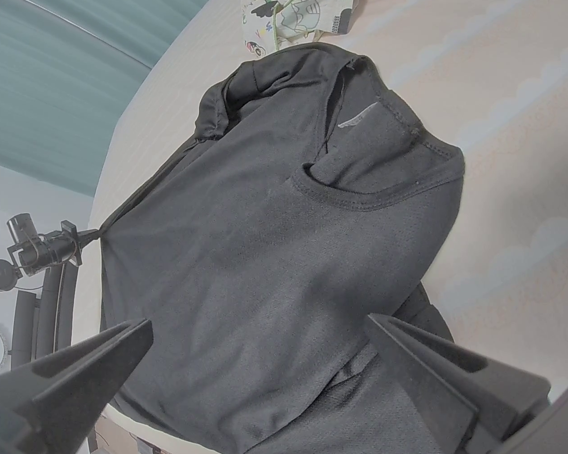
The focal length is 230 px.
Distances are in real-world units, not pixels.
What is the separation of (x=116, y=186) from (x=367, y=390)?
30.30 inches

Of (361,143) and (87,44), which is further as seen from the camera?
(87,44)

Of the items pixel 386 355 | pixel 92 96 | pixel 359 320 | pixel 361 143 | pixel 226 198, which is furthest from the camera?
pixel 92 96

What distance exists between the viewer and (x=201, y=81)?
0.395m

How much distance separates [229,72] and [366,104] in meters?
0.272

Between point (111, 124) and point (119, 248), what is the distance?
172.4 centimetres

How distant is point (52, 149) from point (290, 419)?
2527 millimetres

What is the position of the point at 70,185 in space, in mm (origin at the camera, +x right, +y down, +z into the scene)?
(-2237, -400, 1806)

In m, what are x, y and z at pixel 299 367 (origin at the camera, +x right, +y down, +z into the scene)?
(0.012, 0.094, 0.146)

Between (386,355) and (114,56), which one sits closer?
(386,355)

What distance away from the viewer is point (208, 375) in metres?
0.194

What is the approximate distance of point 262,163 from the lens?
0.219 meters

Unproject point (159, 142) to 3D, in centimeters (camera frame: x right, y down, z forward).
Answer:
(-26.9, -18.2, 44.1)

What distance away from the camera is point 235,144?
0.250 m

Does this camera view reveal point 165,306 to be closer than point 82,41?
Yes

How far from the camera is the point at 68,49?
0.821 m

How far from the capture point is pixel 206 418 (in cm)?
18.3

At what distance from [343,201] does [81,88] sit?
6.504 ft

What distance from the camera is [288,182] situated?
183 millimetres

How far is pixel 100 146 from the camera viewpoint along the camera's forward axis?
1.601 metres

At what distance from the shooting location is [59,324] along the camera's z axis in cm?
134.3

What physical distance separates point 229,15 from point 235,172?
53.6cm

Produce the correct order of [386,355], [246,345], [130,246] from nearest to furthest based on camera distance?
1. [386,355]
2. [246,345]
3. [130,246]
